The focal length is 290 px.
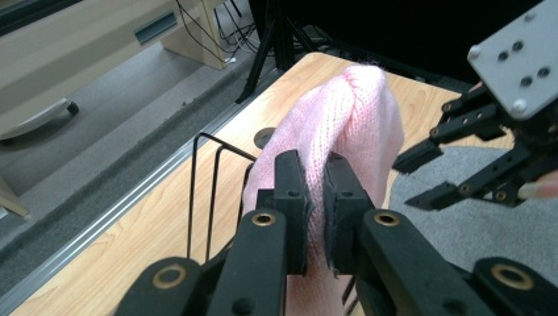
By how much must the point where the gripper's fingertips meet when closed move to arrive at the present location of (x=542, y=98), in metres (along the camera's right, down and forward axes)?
(0.123, -0.038, 0.029)

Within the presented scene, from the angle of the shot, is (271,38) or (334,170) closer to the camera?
(334,170)

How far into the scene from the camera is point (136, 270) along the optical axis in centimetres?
34.8

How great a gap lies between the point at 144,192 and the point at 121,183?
13.5 centimetres

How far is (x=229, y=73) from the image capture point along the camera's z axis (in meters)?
1.622

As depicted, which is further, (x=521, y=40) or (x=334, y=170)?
(x=521, y=40)

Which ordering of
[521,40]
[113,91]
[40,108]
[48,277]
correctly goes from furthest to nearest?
[113,91]
[40,108]
[48,277]
[521,40]

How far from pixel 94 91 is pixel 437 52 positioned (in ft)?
5.927

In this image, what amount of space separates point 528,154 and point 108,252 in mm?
444

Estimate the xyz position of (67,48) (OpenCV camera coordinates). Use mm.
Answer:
(-780, -406, 1043)

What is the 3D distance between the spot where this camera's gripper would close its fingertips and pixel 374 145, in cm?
3.1

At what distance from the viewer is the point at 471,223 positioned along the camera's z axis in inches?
13.05

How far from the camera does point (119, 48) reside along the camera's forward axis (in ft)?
3.886

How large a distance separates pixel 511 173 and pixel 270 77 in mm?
1479

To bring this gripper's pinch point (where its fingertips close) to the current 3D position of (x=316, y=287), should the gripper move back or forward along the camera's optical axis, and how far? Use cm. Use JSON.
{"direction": "back", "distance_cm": 2.4}

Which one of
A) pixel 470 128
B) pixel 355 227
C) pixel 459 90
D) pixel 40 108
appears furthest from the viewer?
pixel 459 90

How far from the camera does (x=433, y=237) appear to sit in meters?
0.326

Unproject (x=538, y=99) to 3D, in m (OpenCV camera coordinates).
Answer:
(0.131, -0.030, 0.144)

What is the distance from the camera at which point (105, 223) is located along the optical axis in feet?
3.567

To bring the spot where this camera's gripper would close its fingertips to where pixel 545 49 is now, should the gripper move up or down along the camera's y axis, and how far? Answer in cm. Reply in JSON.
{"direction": "up", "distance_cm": 6.3}

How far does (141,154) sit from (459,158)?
4.142ft

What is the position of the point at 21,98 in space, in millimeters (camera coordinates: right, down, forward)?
(-911, -212, 1001)

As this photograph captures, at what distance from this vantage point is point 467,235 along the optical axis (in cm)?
32.4

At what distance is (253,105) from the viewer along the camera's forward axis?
518 millimetres

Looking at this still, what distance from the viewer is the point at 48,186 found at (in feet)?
4.072

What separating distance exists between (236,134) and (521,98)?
0.383 meters

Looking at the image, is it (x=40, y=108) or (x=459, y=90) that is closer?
(x=40, y=108)
